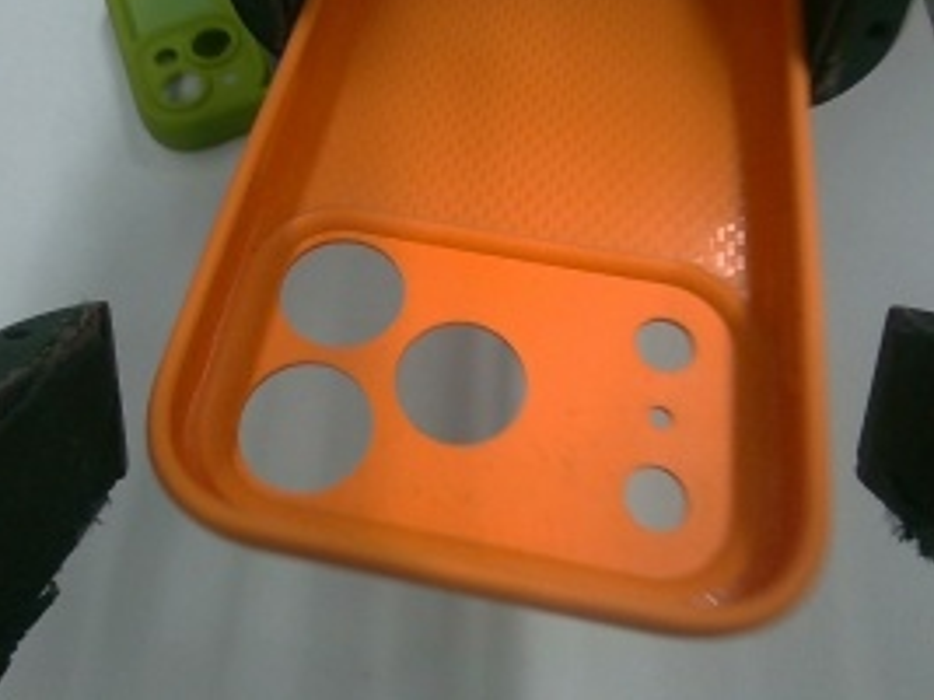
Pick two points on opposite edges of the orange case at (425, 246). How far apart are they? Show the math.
Actual span ≈ 7.4 cm
Edges: (208, 246), (813, 246)
Span in pixels = 813 − 208 = 605 px
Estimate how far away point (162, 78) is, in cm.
23.0
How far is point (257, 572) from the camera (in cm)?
18.3
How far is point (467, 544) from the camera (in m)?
0.084
